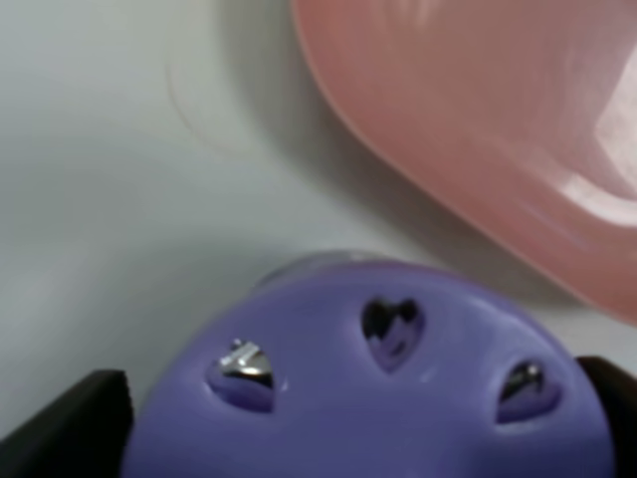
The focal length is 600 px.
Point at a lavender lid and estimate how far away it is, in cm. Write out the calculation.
Position in the image: (399, 418)
Endpoints: (171, 366), (579, 366)
Span in pixels = 579 − 171 = 408 px
Physical span ≈ 5.6 cm
Distance = focal length × physical span / span in pixels = 600 × 5.6 / 408 = 8.2 cm
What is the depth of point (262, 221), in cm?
12.9
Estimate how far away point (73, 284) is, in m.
0.129
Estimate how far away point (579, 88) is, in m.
0.130
